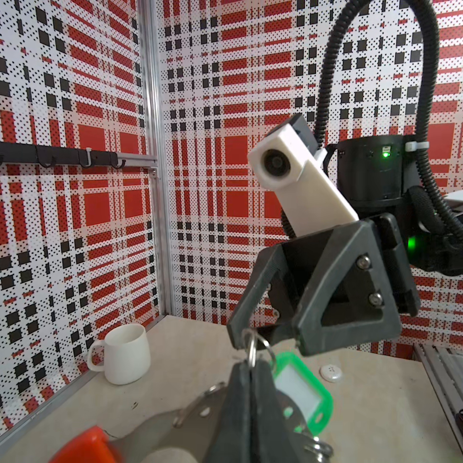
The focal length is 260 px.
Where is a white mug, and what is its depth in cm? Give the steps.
Position in the image: (117, 351)
Opposite edges: (86, 362), (149, 349)
Size in pixels = √((149 - 86)² + (362 - 349)²) = 64 px
Real size ≈ 14.3 cm
Distance = focal length × real size / size in pixels = 260 × 14.3 / 64 = 58.1 cm
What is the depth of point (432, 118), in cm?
57.1
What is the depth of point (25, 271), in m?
0.497
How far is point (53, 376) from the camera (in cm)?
56.9
